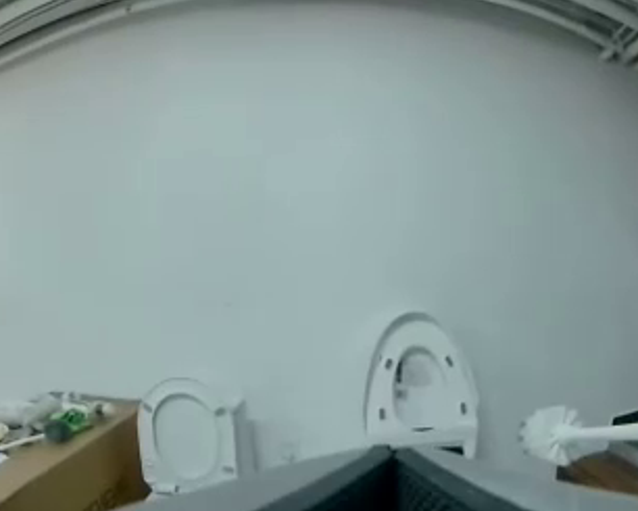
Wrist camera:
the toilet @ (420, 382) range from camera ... 1.068m
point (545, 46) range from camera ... 1.328m
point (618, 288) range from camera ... 1.138m
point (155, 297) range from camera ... 1.283m
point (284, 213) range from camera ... 1.285m
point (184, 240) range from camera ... 1.301m
